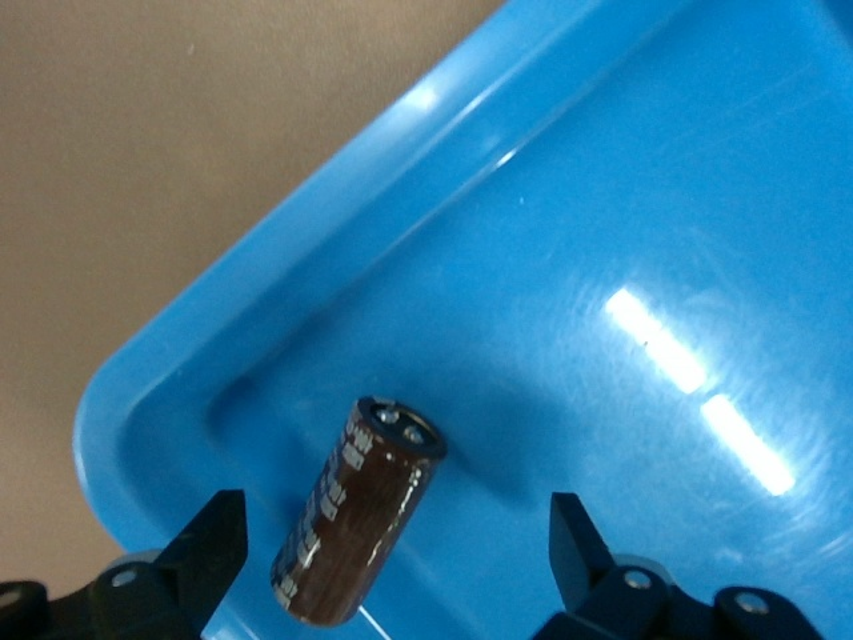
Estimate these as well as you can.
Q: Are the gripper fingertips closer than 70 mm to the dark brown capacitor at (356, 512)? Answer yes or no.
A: Yes
